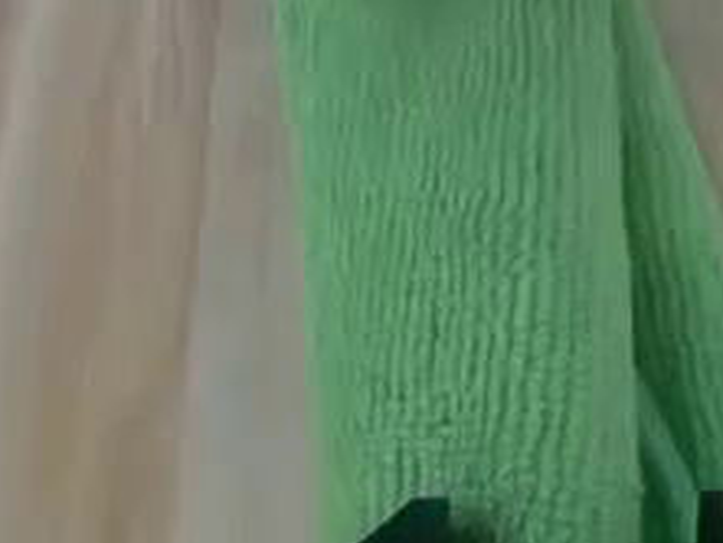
Depth of the surface at x=60, y=325 from the viewer? Give it in centimetres. Just the number.
18.2
Camera distance of the surface at x=665, y=217? Give it in centimetres. Just the number.
14.6
Estimate how far from the lens the surface at x=279, y=354 is. Give it in centimetres. Just the number.
16.6
Camera distance of the surface at x=279, y=178? Give it in centimetres. Just the number.
18.1
In terms of distance to the camera, which is greater: the surface at x=73, y=528 or the surface at x=8, y=1?
surface at x=8, y=1
